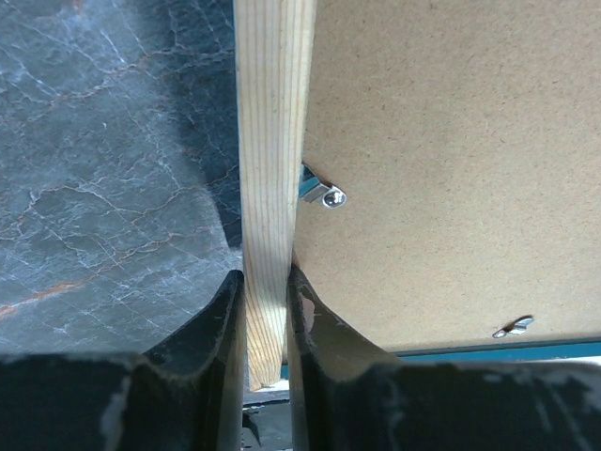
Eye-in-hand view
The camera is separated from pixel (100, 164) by 11.3 cm.
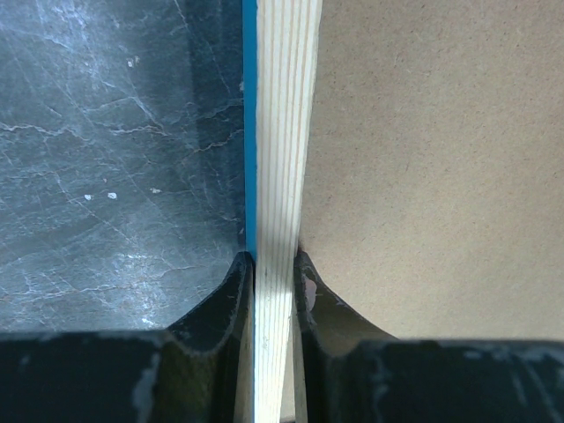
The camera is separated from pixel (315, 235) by 14.9 cm.
